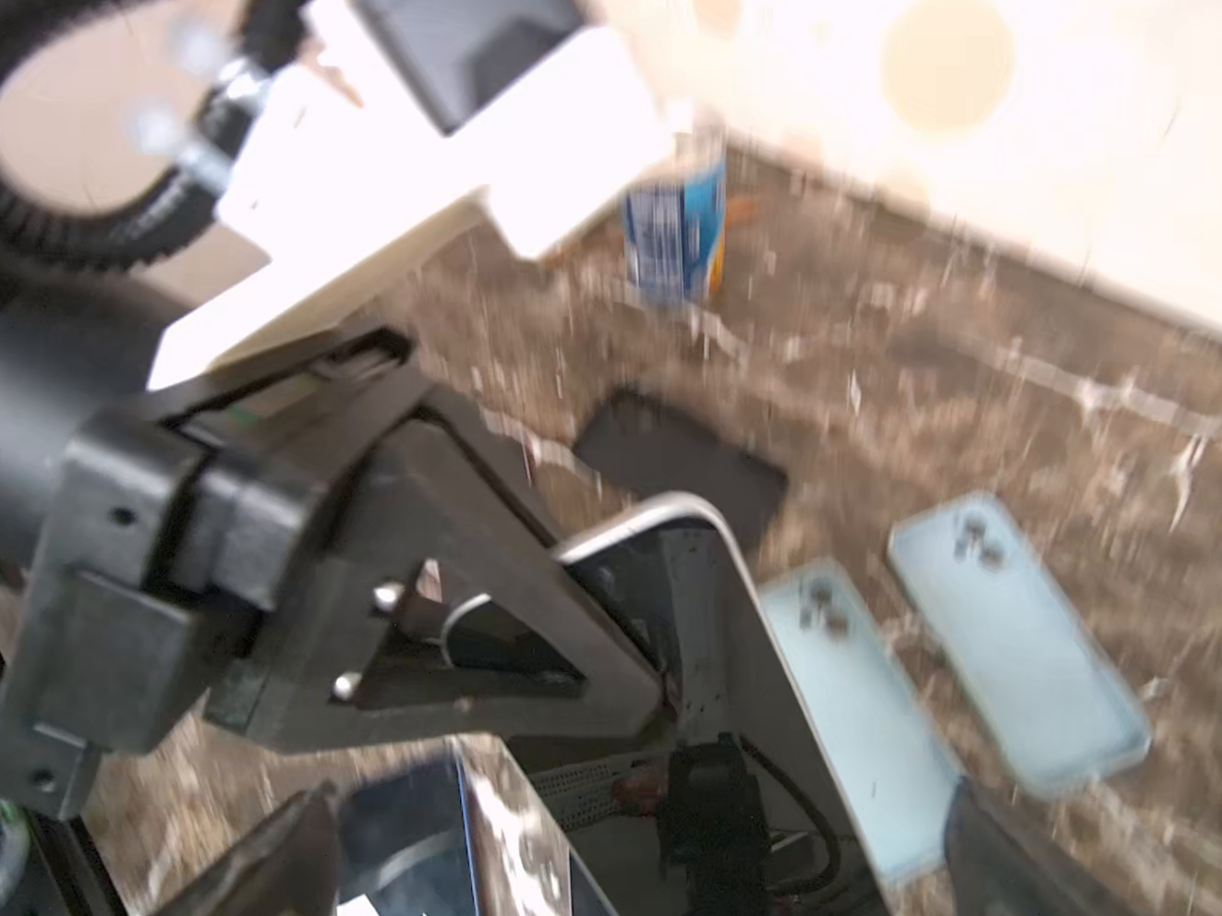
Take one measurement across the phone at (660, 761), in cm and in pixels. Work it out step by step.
Real size ≈ 6.8 cm
Endpoints: (545, 805), (805, 708)
Size in the image = √((805 - 545)² + (805 - 708)²) = 278 px
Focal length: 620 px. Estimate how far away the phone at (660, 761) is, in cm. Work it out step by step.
Depth = focal length · real size / size in the image = 620 · 6.8 / 278 = 15.2 cm
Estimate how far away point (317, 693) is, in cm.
11.5
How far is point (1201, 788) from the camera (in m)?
0.312
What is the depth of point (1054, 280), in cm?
49.7
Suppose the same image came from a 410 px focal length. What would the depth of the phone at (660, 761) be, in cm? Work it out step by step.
Depth = focal length · real size / size in the image = 410 · 6.8 / 278 = 10.0 cm
